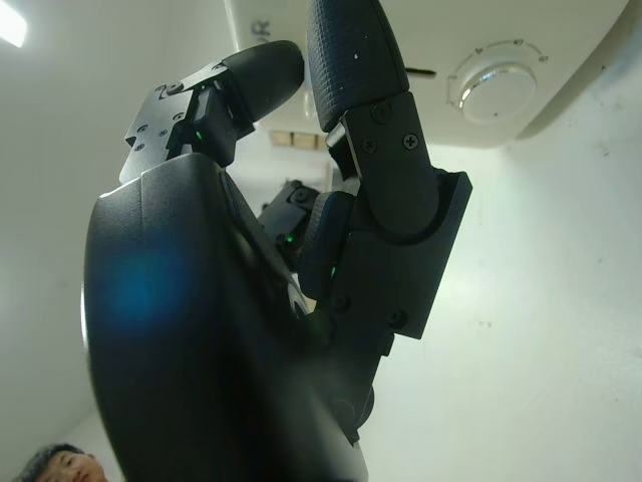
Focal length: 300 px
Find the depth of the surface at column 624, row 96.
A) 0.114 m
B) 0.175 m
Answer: A
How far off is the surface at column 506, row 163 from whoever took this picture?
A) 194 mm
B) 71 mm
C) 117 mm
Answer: A
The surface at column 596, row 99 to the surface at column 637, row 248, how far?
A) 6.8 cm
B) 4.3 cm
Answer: A
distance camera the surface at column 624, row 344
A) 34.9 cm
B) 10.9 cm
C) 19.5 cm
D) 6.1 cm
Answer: B
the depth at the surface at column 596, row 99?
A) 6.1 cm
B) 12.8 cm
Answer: B
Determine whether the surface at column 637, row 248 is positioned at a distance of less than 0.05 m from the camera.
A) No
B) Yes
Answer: A
